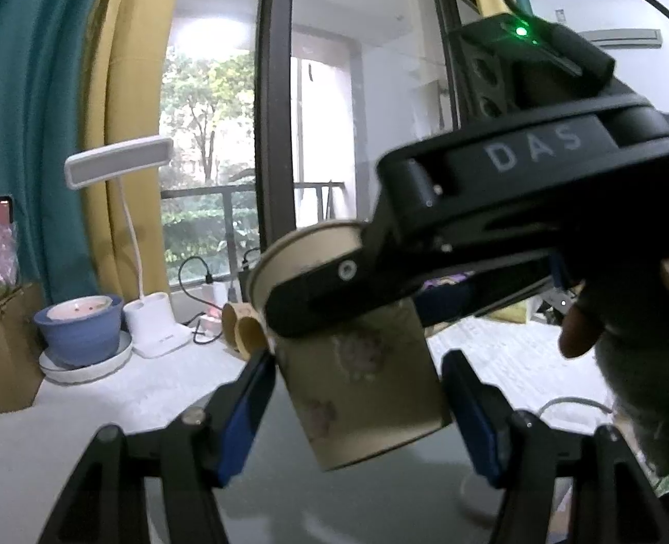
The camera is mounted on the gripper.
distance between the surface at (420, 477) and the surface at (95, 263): 21.9 inches
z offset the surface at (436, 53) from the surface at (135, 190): 23.8 inches
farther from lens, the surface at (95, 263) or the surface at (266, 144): the surface at (266, 144)
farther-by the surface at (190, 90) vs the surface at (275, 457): 13.9 inches
